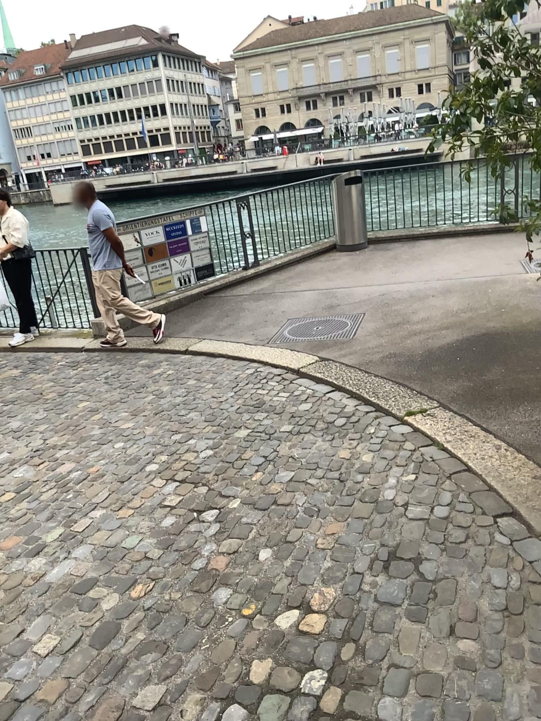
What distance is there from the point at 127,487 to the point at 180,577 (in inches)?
37.8

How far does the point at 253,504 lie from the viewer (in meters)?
3.03

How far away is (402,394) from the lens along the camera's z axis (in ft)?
13.7

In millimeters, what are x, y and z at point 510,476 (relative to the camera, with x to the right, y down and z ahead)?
(1189, 609, 2963)

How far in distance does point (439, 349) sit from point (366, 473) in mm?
1908

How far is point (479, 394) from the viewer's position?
393cm

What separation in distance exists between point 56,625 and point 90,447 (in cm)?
173

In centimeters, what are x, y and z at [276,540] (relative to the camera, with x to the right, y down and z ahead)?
(3, 84, 269)

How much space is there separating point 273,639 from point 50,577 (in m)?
1.09

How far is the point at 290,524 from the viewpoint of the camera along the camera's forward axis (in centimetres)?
281

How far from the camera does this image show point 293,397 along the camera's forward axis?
450 centimetres

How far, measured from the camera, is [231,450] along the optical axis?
368cm

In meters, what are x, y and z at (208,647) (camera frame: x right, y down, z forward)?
(-0.21, 1.04, 2.11)

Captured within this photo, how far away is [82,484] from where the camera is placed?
345 centimetres

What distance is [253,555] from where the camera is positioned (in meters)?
2.60

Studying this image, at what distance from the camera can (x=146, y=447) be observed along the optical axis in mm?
3855
